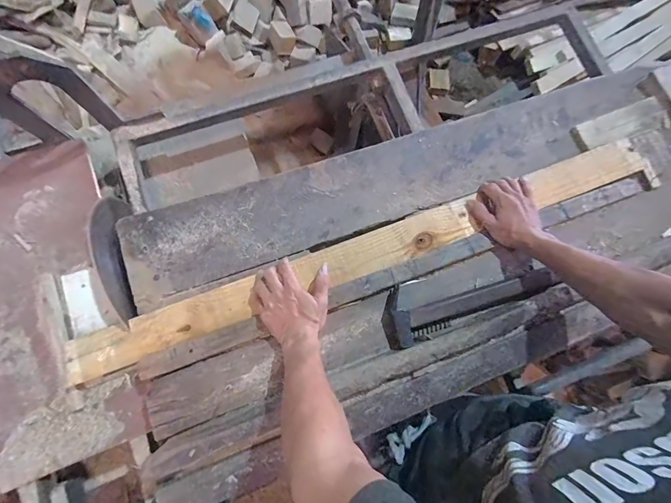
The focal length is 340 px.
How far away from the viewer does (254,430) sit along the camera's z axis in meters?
0.482

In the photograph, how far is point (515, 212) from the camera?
581mm

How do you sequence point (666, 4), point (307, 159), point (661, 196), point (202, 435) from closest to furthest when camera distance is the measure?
point (202, 435)
point (661, 196)
point (307, 159)
point (666, 4)

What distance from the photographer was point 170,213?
2.077 feet

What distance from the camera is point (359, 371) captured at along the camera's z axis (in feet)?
1.698

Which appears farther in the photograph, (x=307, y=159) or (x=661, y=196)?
(x=307, y=159)

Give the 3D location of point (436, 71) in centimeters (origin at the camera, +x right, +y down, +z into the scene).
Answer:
(46.1, -82.2, 153.8)

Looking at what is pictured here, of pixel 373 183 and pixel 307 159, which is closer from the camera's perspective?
pixel 373 183

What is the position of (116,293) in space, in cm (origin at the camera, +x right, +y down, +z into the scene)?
(-37.3, 7.2, 57.5)

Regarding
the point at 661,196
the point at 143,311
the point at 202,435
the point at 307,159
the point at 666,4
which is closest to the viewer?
the point at 202,435

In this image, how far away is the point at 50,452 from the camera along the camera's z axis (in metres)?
0.544

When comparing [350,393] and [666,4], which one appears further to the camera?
[666,4]

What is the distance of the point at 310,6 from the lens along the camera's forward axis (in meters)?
1.358

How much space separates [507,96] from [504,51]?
0.195 metres

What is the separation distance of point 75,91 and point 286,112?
1.045 m

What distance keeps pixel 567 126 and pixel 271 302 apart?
71.4 cm

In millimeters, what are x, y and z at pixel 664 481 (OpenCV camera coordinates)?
(185, 129, 189)

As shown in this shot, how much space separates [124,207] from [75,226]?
0.284ft

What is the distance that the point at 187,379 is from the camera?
1.753 feet

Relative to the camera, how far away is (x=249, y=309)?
57.6 cm

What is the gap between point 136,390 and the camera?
57.1 centimetres

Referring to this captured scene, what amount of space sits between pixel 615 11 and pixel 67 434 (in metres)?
2.490

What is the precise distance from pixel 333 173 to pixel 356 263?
0.195 meters
